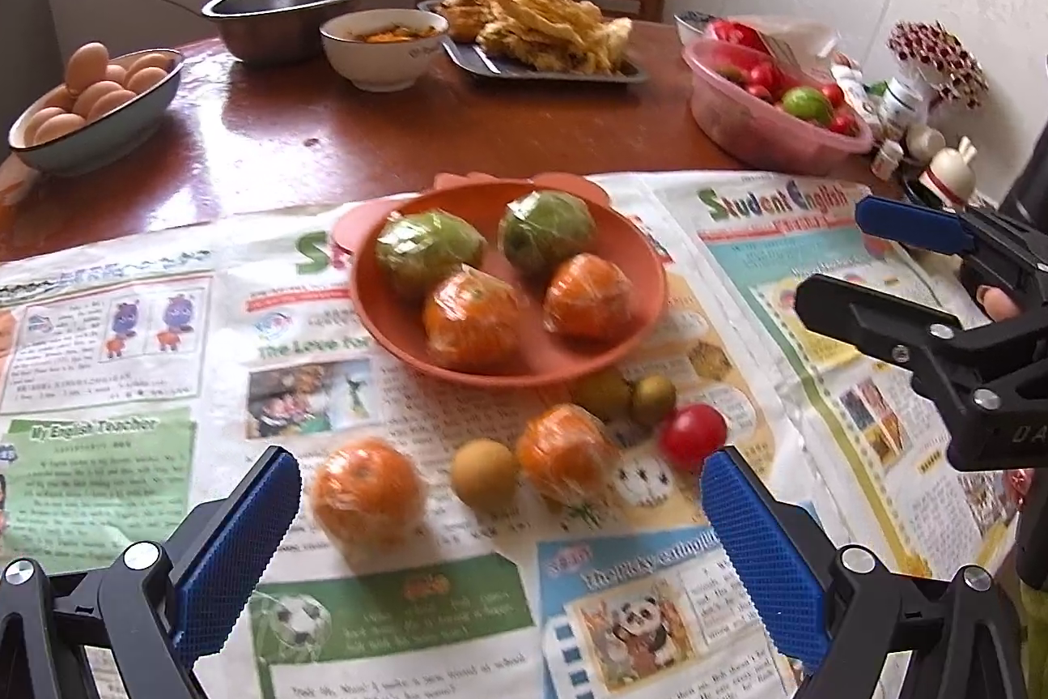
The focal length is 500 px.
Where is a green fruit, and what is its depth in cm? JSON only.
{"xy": [545, 227], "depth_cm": 24.1}
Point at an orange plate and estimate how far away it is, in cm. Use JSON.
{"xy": [545, 359], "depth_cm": 23.3}
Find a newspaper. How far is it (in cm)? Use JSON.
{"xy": [532, 677], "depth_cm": 14.5}
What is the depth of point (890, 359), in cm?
10.6
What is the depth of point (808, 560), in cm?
6.8
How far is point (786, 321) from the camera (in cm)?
27.7
